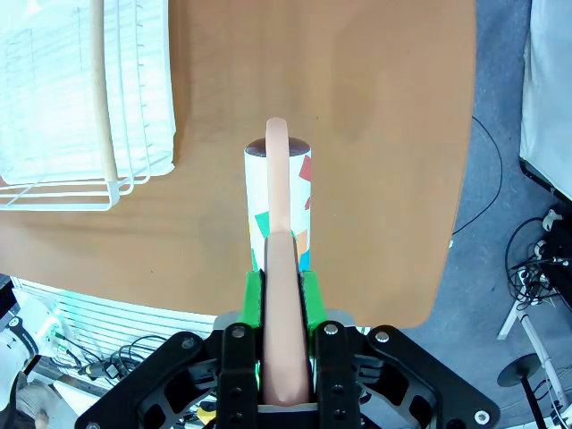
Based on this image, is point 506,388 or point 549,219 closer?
point 549,219

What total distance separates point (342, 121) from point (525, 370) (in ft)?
8.454

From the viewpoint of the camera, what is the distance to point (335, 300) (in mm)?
479

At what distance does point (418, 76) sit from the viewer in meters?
0.334

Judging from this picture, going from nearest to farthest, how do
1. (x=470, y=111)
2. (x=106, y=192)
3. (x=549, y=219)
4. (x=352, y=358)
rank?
1. (x=352, y=358)
2. (x=470, y=111)
3. (x=106, y=192)
4. (x=549, y=219)

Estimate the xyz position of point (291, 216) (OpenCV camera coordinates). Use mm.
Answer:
(3, -2, 187)

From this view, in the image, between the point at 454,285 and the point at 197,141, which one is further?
the point at 454,285

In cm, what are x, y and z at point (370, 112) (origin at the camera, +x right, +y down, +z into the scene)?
(10.0, -12.9, 36.2)

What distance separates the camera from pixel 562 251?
1.159 meters

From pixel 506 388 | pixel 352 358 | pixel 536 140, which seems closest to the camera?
pixel 352 358

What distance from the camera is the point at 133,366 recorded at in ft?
2.613

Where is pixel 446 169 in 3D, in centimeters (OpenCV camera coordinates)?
(20.5, -6.6, 37.6)

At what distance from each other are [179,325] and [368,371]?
681 mm

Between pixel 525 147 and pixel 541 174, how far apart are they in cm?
14.7

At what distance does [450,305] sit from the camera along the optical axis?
1554 millimetres

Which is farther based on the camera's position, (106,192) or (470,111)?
(106,192)

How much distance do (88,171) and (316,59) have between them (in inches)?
15.11

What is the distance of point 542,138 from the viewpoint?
37.99 inches

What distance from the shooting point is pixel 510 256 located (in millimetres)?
1385

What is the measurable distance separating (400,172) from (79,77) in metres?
0.481

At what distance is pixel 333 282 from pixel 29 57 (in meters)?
0.633

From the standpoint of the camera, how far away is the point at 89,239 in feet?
1.657

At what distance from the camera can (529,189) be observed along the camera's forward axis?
122.7 cm
